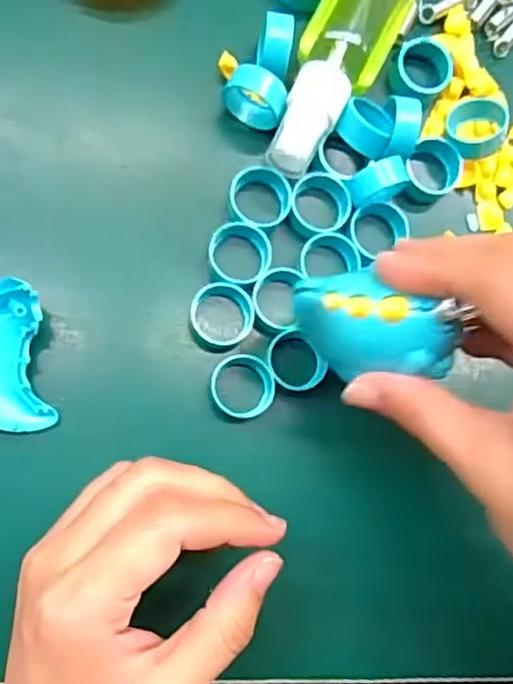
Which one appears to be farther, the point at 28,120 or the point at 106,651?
the point at 28,120

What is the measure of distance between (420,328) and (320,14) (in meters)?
0.151

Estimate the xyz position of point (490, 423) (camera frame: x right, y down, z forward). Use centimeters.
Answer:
(7.1, 2.6, 20.2)

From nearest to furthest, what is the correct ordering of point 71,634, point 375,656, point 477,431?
point 71,634 < point 477,431 < point 375,656

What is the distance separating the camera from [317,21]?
0.951 ft

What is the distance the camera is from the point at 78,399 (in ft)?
0.900

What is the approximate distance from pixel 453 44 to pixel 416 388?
17.4cm

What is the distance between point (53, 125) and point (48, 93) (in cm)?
1.5

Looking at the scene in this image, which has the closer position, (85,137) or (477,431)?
(477,431)

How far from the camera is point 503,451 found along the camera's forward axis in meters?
0.195

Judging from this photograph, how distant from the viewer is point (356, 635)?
26.7 centimetres

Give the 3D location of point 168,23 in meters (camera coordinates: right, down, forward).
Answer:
(-0.039, -0.136, 0.303)

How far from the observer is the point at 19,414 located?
25.1 centimetres

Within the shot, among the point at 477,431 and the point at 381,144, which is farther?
the point at 381,144

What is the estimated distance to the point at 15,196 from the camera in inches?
10.77

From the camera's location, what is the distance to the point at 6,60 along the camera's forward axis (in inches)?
11.29

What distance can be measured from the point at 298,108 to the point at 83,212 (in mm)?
97

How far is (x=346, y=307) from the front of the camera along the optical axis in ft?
0.722

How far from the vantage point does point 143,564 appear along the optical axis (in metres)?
0.188

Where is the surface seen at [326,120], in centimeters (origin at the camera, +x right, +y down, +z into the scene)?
(2.8, -8.8, 28.0)

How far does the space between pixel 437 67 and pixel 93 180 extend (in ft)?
0.529

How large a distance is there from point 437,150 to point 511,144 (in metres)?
0.037

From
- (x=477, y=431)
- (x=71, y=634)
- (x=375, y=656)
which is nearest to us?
(x=71, y=634)
